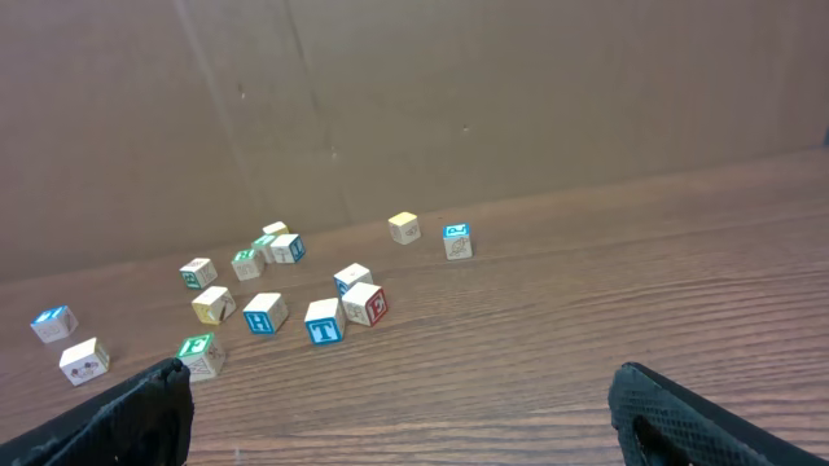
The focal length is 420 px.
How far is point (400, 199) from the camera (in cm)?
63.8
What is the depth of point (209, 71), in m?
0.57
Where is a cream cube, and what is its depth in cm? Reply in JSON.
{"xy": [84, 360], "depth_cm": 42.3}
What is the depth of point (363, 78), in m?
0.56
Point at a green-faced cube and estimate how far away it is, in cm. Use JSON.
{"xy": [200, 354], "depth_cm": 38.4}
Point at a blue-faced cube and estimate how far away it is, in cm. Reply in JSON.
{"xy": [56, 322], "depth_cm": 51.5}
